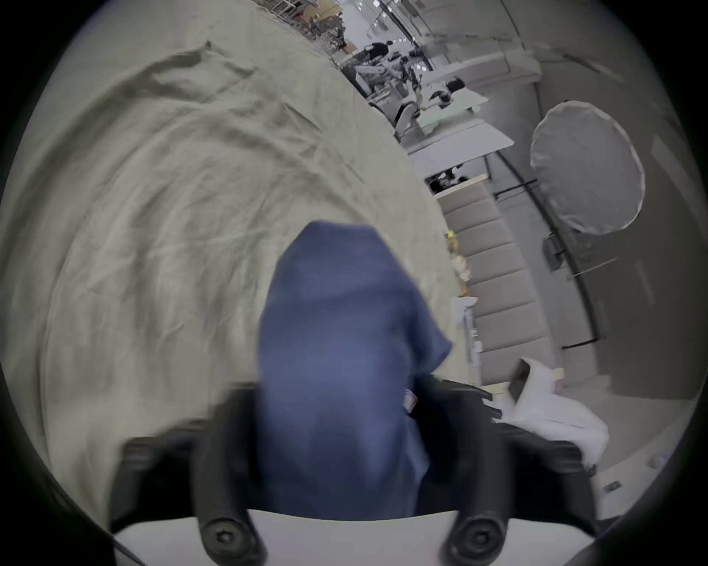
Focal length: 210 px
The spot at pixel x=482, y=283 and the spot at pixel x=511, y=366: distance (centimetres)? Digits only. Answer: 41.8
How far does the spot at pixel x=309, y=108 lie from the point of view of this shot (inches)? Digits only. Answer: 8.2
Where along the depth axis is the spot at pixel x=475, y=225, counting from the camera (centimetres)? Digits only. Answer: 98.9
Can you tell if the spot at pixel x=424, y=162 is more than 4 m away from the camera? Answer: No
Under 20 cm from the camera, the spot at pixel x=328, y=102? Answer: No
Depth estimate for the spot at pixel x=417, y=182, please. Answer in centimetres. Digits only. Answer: 78.7
